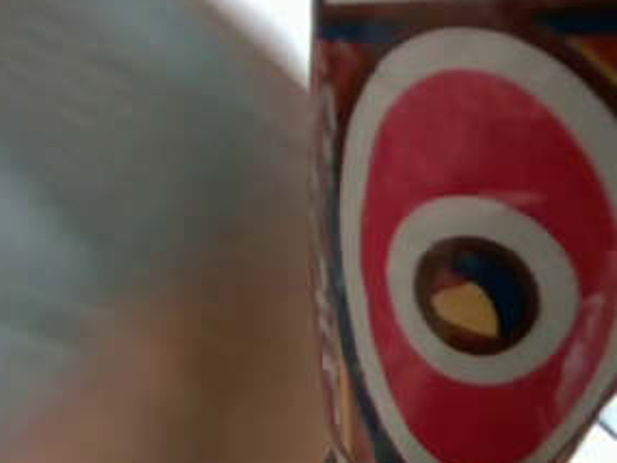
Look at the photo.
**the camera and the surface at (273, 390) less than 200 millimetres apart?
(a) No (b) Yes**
a

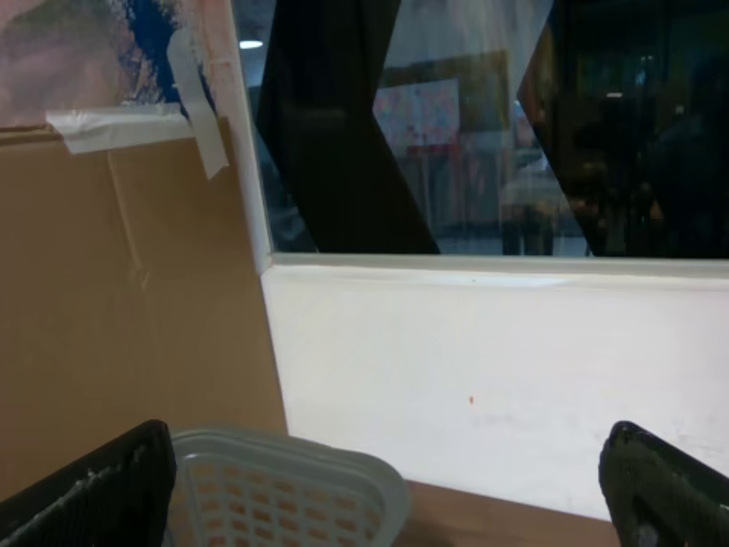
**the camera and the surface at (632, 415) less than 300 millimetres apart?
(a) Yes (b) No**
b

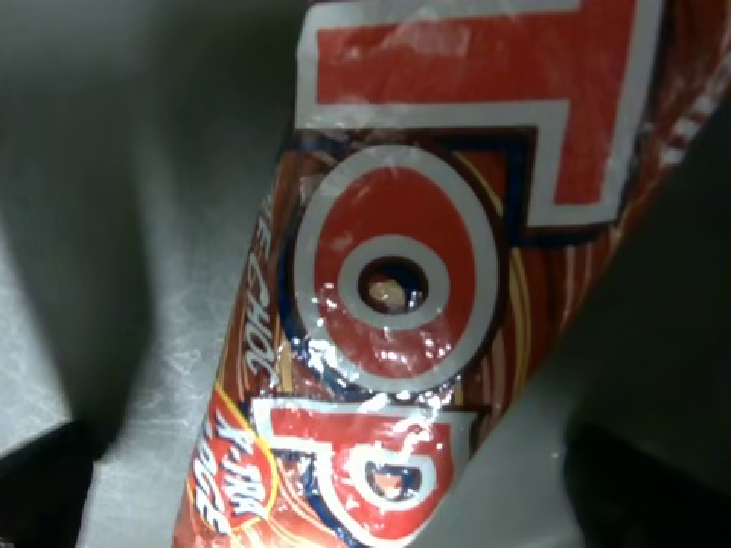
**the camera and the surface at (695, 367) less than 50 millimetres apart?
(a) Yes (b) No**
b

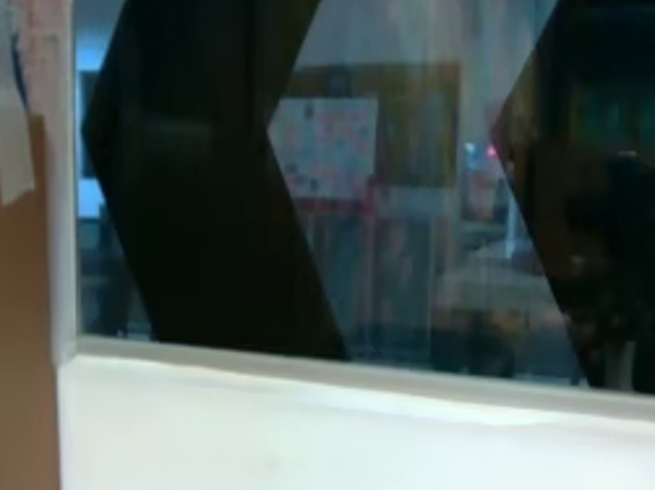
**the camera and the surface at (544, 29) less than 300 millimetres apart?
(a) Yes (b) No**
b

